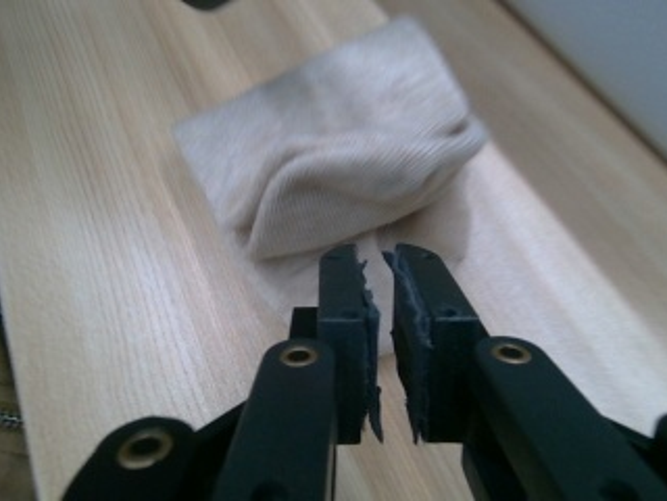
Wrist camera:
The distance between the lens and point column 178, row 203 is 16.1 cm.
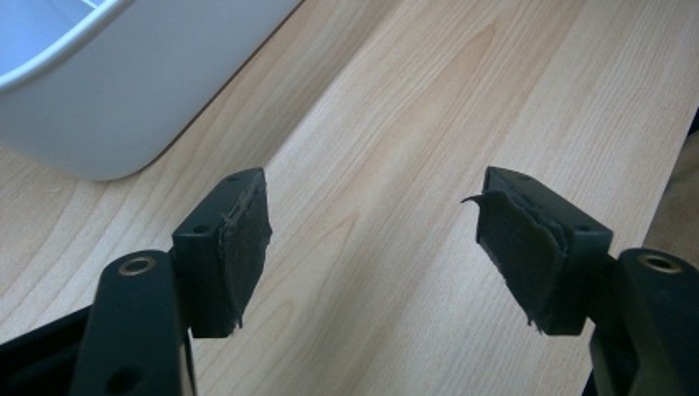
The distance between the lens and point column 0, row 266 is 15.8 cm.
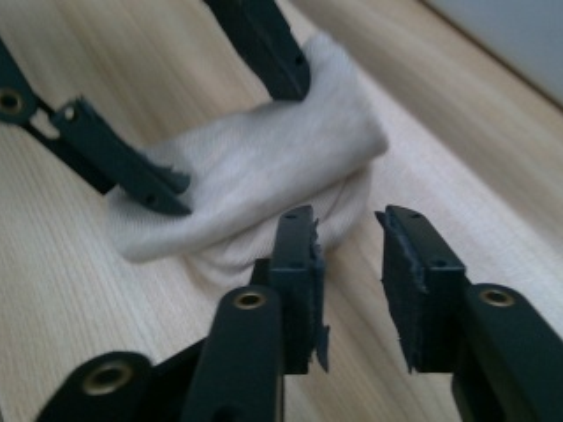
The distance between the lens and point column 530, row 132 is 13.8 cm.
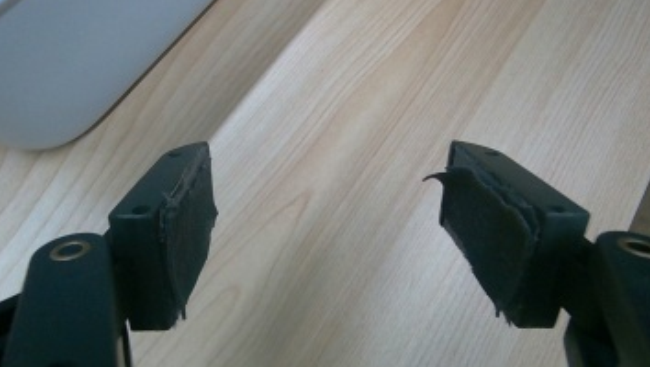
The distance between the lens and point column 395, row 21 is 20.4 cm.
